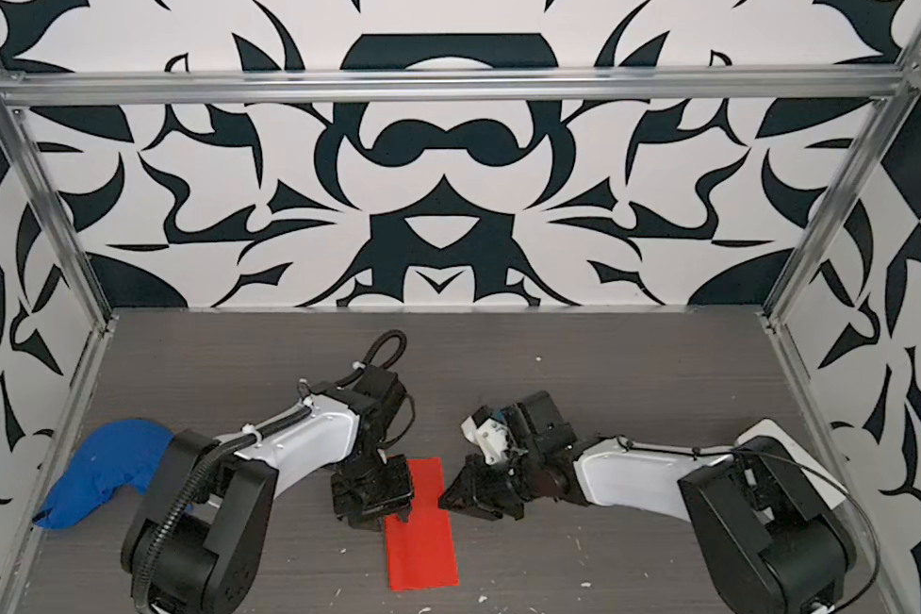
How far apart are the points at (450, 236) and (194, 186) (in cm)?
41.1
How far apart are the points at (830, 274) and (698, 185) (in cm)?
26.5
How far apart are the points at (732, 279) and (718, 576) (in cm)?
80.9
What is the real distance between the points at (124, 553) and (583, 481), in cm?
44.6
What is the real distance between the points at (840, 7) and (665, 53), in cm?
21.5
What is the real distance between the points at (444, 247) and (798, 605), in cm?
79.8
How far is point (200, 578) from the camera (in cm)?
53.6
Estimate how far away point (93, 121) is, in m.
1.008
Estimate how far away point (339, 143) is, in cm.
105.1
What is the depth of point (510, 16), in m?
0.904
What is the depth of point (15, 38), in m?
0.923
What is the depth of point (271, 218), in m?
1.145
